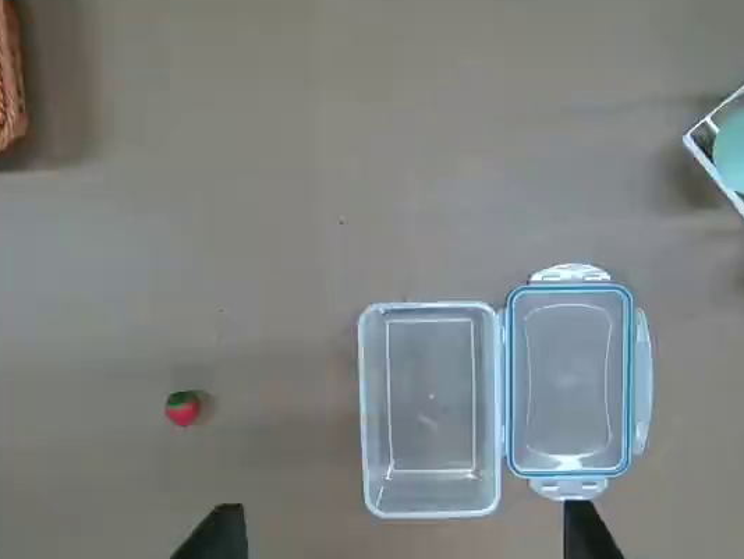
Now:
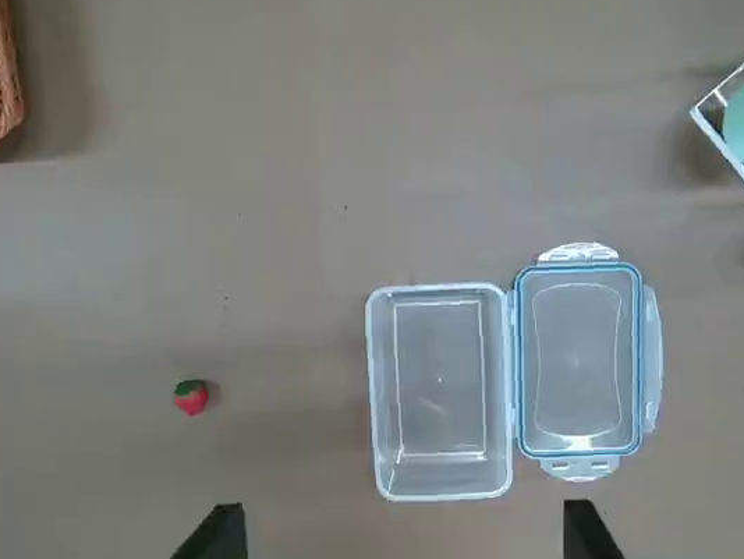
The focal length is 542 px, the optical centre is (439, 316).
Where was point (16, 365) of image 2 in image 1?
[9, 373]
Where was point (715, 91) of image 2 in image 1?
[707, 118]
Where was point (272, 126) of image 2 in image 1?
[271, 142]
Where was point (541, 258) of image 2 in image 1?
[533, 278]
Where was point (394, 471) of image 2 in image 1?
[383, 488]
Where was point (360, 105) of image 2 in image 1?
[358, 124]
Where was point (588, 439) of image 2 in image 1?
[577, 459]
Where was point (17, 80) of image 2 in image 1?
[22, 91]
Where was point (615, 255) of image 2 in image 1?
[606, 277]
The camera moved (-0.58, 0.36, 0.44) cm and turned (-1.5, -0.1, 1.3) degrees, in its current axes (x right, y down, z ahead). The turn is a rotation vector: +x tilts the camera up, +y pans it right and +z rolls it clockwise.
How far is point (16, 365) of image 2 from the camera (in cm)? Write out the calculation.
Match in image 1: (9, 373)
Lens distortion: small
Corrected for the turn = (9, 373) rotated by (1.5, 0.1, -1.3) degrees = (13, 368)
Shift in x = 13 - 16 = -3 px, too small to triangulate
Depth by eye: about 56.2 cm
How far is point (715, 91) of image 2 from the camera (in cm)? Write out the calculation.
Match in image 1: (707, 118)
Lens distortion: small
Corrected for the turn = (707, 118) rotated by (1.5, 0.1, -1.3) degrees = (706, 95)
Shift in x = 706 - 715 = -9 px, too small to triangulate
Depth by eye: about 52.6 cm
